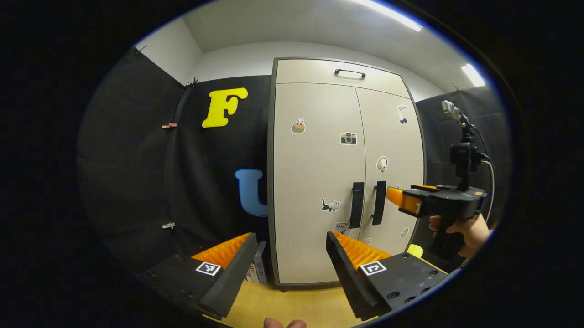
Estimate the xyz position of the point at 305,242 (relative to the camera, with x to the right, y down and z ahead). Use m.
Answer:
(0.028, 0.246, 0.375)

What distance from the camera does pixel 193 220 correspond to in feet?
2.210

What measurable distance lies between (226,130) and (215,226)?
63.4cm

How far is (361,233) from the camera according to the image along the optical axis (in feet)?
1.228

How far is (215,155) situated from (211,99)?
0.400m

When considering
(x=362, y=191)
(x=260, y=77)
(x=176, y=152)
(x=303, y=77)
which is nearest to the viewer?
(x=362, y=191)

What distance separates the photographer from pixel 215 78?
737 millimetres

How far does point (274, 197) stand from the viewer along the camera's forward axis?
0.373 m

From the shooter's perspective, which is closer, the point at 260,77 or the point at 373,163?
the point at 373,163

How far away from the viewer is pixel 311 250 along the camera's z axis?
376 millimetres

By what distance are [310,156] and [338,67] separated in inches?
14.98

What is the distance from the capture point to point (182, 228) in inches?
24.82

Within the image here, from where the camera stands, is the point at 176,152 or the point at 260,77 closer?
the point at 176,152

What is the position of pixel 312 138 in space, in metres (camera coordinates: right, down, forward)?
(0.046, -0.084, 0.378)

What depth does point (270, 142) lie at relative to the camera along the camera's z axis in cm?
37.3

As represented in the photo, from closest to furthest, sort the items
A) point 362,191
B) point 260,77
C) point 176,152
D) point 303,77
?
point 362,191
point 303,77
point 176,152
point 260,77

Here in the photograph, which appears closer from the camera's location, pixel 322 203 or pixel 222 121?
pixel 322 203

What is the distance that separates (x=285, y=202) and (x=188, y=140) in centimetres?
71.2

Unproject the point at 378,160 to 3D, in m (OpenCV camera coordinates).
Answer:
(0.238, -0.022, 0.375)

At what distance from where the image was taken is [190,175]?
0.677 metres

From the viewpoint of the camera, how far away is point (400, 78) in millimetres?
379

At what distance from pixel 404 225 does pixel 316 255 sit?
1.076 feet

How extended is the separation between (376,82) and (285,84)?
32.5 centimetres
